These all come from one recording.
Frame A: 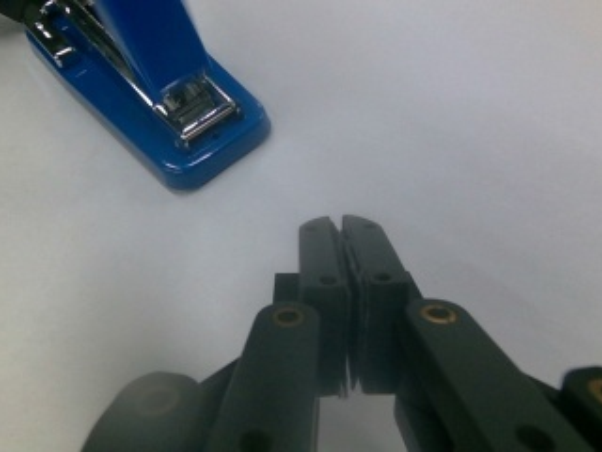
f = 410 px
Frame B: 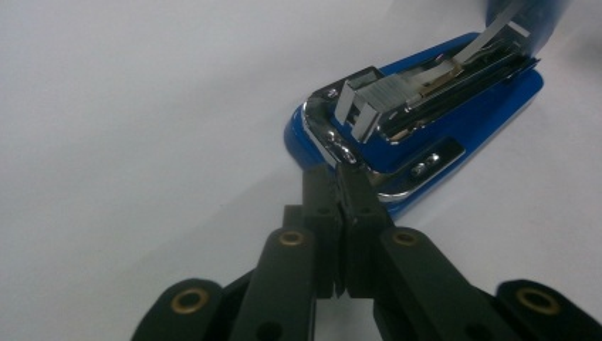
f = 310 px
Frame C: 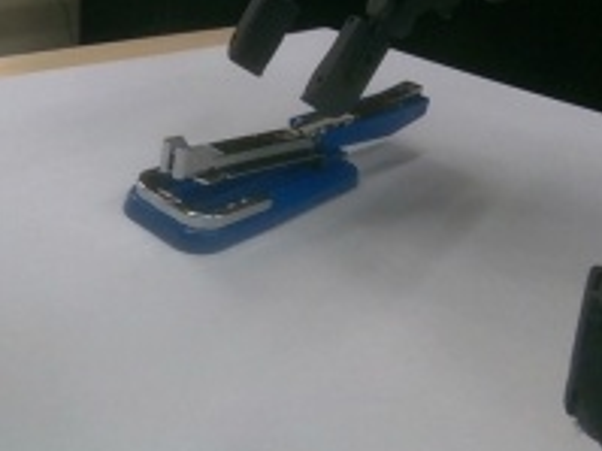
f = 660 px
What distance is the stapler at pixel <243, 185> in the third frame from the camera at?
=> 31.4 cm.
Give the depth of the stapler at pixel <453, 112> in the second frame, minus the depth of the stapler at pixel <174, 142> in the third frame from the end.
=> -2.7 cm.
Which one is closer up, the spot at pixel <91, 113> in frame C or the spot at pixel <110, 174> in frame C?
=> The spot at pixel <110, 174> in frame C.
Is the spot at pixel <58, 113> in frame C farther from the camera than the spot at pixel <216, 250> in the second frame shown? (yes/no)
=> Yes.
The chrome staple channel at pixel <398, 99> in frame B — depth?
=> 9.2 cm.
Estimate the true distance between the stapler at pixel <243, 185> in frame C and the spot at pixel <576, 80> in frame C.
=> 70.1 cm.
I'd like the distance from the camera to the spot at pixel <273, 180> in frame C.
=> 33.1 cm.
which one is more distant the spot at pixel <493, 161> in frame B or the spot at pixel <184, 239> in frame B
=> The spot at pixel <493, 161> in frame B.
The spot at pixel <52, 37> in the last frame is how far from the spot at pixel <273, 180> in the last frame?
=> 158.4 cm.
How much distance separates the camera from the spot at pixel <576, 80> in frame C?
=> 88.9 cm.
